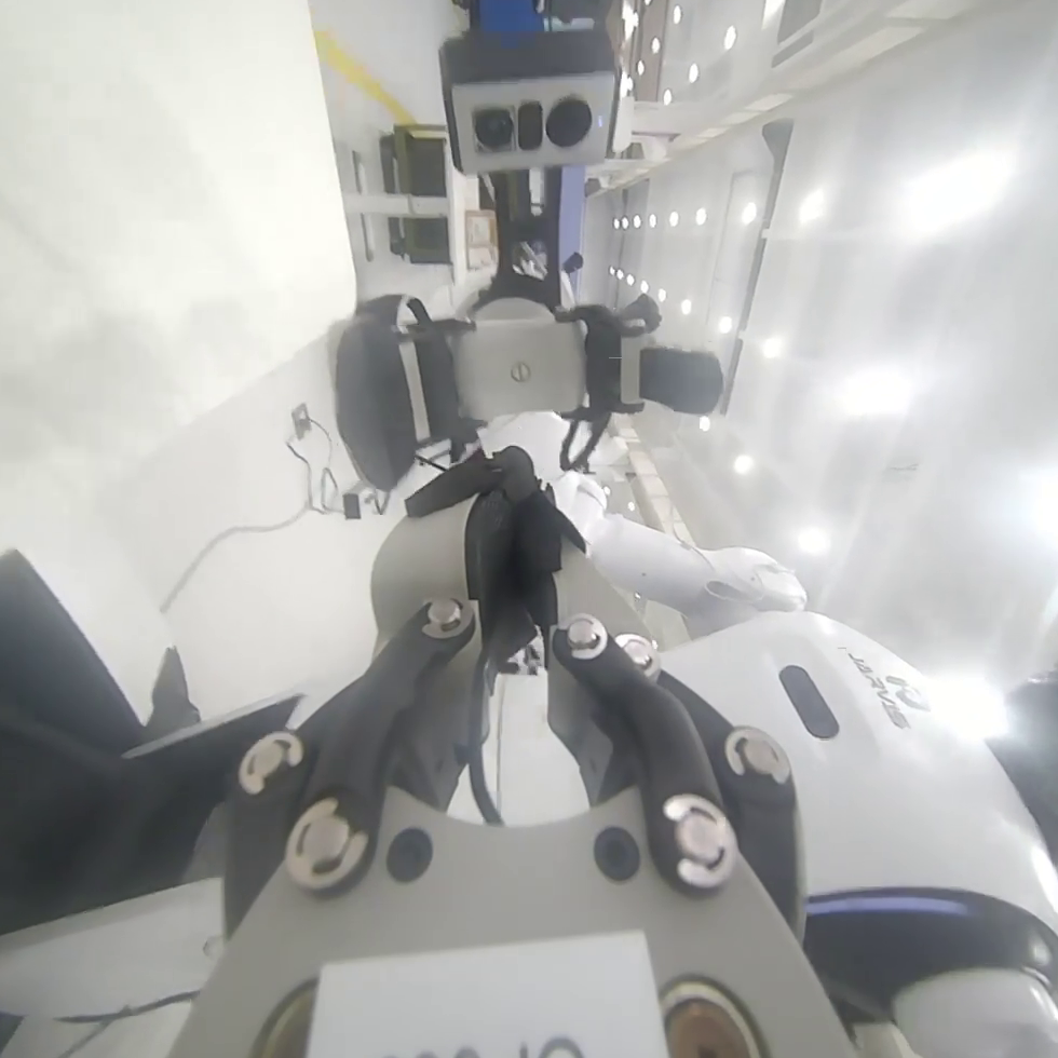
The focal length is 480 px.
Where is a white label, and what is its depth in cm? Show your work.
Location: (565, 1012)
Opposite edges: (316, 1008), (659, 1008)
Span in pixels = 659 - 316 = 343 px
Real span: about 3.3 cm
Distance = focal length * real span / span in pixels = 480 * 3.3 / 343 = 4.6 cm
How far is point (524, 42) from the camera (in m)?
0.176
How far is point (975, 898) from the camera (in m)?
0.310
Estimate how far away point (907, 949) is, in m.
0.313
